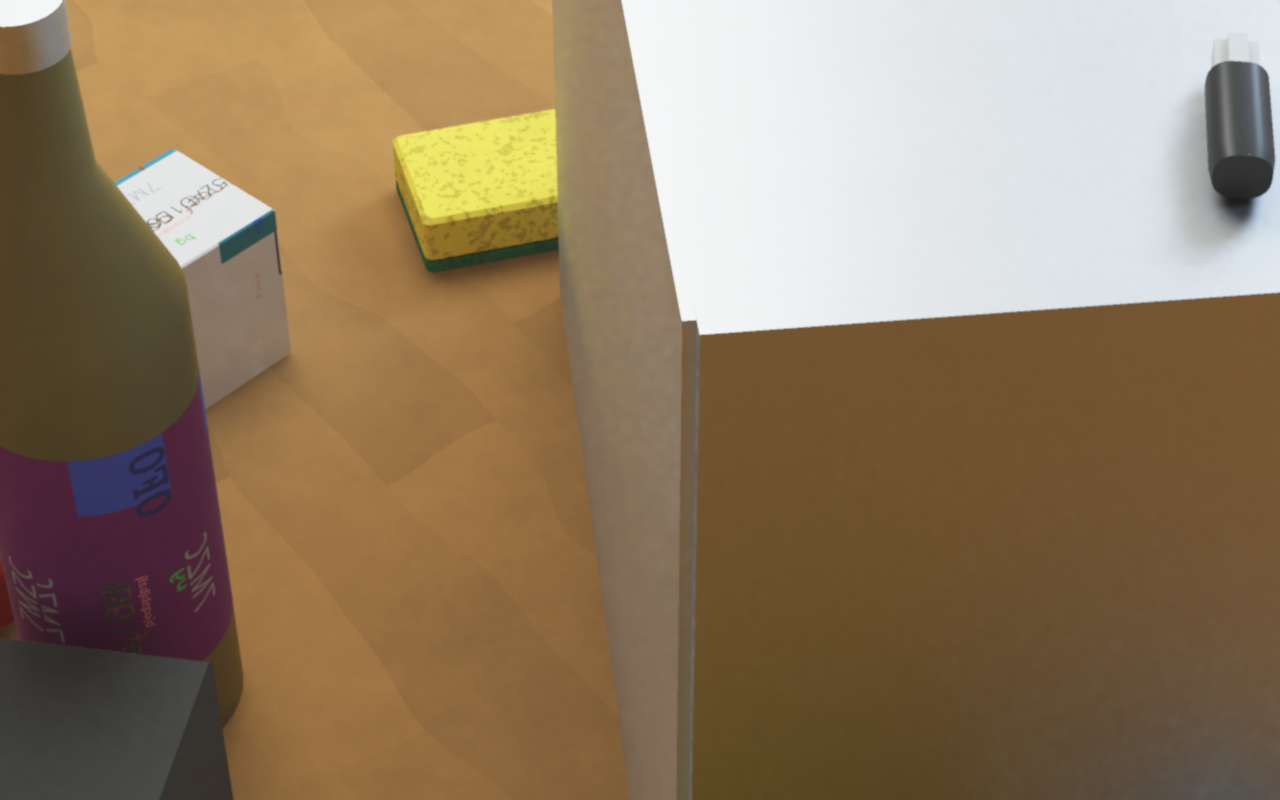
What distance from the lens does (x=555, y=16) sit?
105.6cm

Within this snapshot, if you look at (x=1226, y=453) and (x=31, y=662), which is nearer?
(x=1226, y=453)

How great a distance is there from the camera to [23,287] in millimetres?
841

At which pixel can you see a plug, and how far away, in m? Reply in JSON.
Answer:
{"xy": [1239, 119], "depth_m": 0.684}

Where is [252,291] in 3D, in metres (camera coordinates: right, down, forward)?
(-0.156, -0.044, 1.103)

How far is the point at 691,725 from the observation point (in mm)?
742

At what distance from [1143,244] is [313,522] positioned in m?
0.48

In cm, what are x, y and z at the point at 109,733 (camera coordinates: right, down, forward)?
(-16.8, 10.5, 86.5)

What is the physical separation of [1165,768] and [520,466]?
38.2cm

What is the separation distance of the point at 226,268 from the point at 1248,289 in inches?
20.81

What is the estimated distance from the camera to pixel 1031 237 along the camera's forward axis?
2.206 feet

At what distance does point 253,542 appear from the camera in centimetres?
105.9

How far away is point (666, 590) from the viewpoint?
0.75 meters

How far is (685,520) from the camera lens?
2.276 feet

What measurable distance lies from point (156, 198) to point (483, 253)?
0.15 m

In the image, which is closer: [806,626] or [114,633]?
[806,626]

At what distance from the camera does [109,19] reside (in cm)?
132.4

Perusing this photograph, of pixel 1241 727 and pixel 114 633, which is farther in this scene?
pixel 114 633
